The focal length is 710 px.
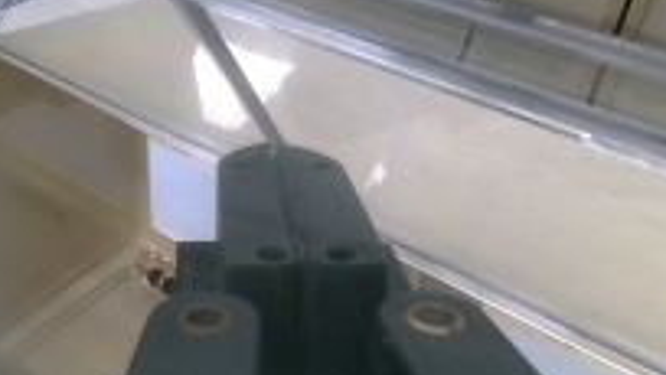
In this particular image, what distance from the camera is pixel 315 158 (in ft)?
0.38

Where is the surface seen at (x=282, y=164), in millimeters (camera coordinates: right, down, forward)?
(-8, -4, 112)

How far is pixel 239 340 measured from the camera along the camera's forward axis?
0.06 meters

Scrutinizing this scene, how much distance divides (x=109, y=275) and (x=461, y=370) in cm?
24.7

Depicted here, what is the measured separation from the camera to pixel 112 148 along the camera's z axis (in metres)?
0.27

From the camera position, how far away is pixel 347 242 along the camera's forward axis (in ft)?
0.28

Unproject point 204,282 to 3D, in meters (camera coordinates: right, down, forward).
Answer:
(-0.016, 0.011, 0.085)

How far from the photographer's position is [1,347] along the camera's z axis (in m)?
0.25

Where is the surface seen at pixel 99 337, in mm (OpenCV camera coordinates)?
(-89, 58, 264)

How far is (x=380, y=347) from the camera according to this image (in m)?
0.07

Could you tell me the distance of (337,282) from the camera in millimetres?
82

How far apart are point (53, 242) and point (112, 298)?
0.113ft

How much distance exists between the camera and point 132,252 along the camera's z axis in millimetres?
299

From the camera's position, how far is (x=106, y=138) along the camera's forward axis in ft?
0.86

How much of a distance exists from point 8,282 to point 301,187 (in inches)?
7.64
